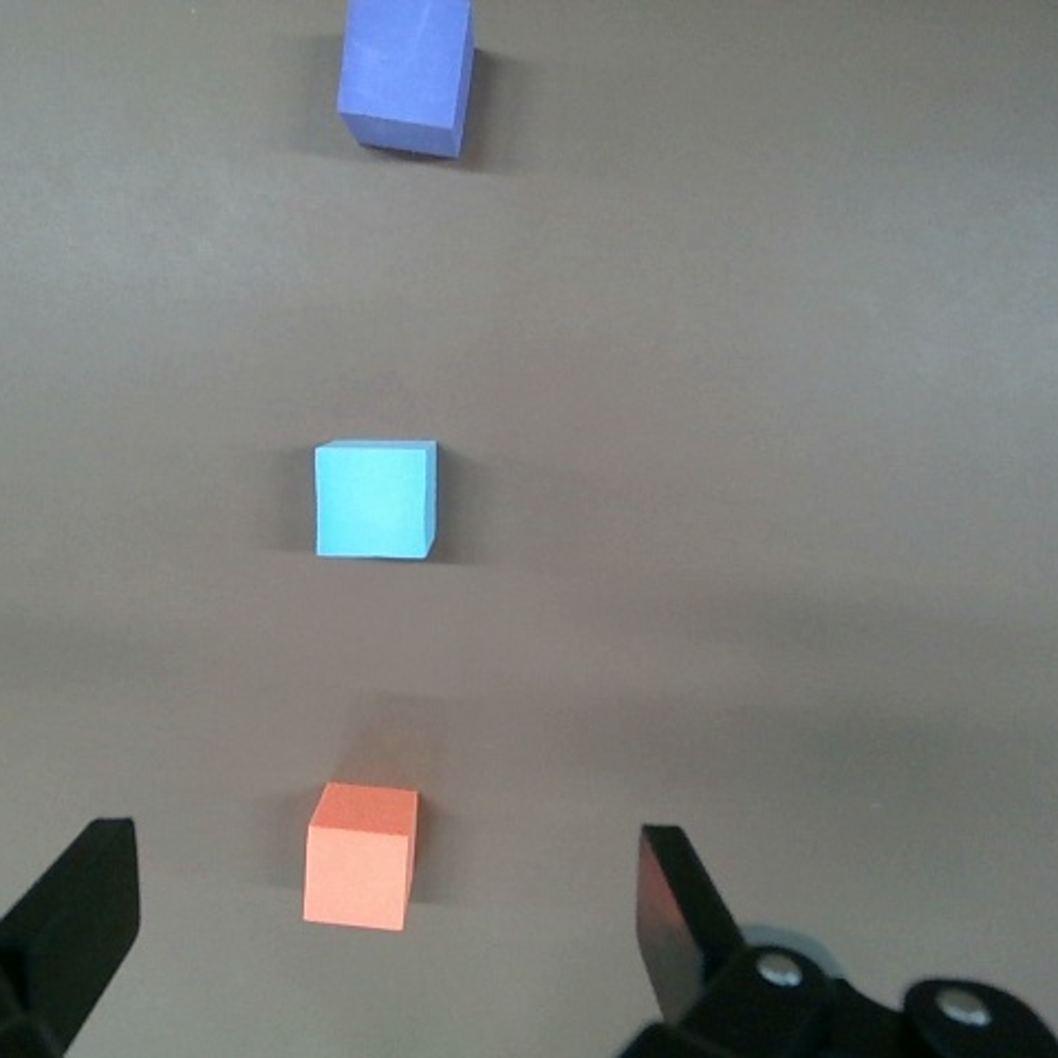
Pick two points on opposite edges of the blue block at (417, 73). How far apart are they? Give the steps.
Actual size: about 6.5 cm
Endpoints: (341, 65), (470, 80)
Size in pixels = sqrt((470 - 341)^2 + (80 - 65)^2) = 130 px
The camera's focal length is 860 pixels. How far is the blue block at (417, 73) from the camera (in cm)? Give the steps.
Depth = focal length * actual size / size in pixels = 860 * 6.5 / 130 = 43.0 cm
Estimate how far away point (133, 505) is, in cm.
53.1
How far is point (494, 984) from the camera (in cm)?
58.0
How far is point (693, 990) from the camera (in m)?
0.12
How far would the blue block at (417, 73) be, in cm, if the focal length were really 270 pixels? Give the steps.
Depth = focal length * actual size / size in pixels = 270 * 6.5 / 130 = 13.5 cm
